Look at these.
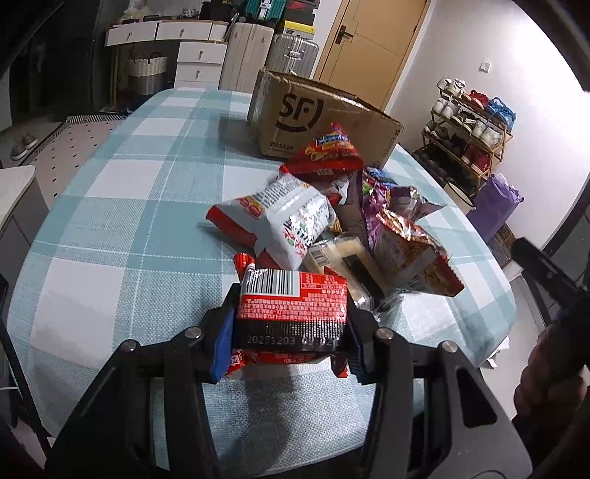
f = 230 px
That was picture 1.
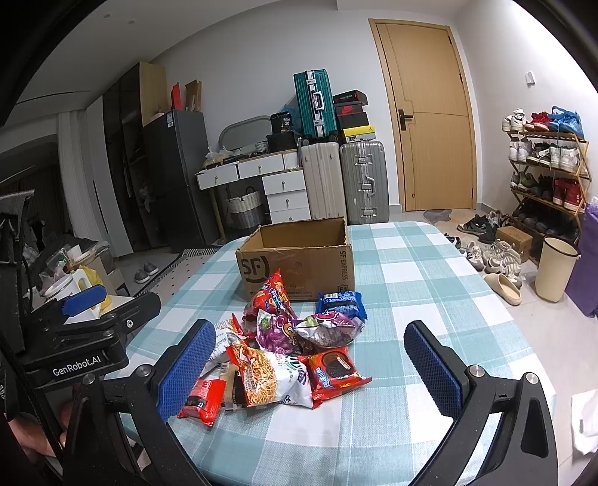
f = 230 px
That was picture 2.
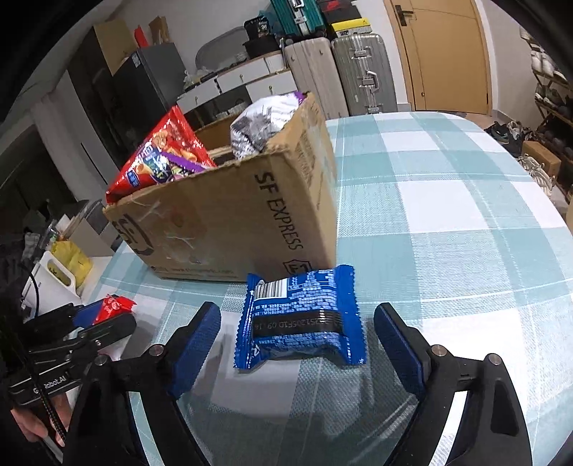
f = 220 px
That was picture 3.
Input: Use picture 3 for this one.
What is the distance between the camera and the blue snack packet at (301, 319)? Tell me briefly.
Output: 11.3 centimetres, roughly.
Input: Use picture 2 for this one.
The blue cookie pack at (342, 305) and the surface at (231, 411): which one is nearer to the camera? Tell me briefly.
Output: The surface at (231, 411) is closer.
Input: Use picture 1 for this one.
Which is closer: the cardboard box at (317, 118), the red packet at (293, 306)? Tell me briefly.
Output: Looks like the red packet.
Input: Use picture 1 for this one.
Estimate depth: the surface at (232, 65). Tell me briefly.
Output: It's roughly 124.1 centimetres from the lens.
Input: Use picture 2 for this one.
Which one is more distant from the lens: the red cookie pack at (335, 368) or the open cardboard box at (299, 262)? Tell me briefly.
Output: I'd go with the open cardboard box.
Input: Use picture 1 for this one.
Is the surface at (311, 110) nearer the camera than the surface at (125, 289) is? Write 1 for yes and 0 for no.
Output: 0
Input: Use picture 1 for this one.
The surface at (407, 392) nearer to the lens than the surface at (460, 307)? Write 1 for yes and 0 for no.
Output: 1
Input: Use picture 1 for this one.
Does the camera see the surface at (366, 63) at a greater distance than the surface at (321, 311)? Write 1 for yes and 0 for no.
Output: 1
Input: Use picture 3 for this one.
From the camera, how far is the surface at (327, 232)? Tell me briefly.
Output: It's about 13.4 centimetres away.
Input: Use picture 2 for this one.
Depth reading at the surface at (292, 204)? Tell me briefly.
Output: 184.5 centimetres or so.
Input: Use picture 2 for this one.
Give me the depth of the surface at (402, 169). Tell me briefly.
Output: 199.6 centimetres.
